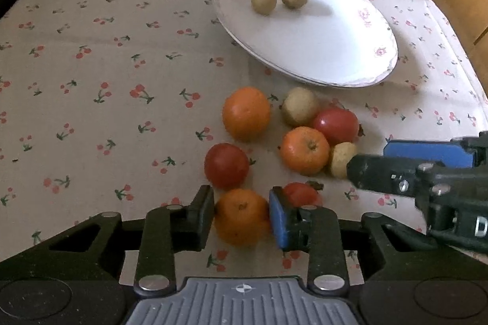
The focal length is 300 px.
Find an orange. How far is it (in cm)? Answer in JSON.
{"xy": [240, 216], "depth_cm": 15.5}
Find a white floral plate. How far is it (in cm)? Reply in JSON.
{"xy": [343, 49], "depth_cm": 28.0}
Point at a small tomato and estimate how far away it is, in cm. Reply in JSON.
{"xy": [301, 193], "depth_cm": 17.3}
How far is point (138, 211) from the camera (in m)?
0.172
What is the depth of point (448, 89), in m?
0.295
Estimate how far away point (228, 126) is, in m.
0.198
